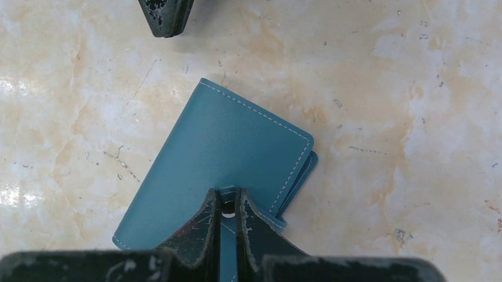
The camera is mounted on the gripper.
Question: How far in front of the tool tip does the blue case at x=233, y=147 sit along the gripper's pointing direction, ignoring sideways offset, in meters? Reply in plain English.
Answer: Only counting the approach direction, the blue case at x=233, y=147 is forward of the fingertip plane by 0.02 meters.

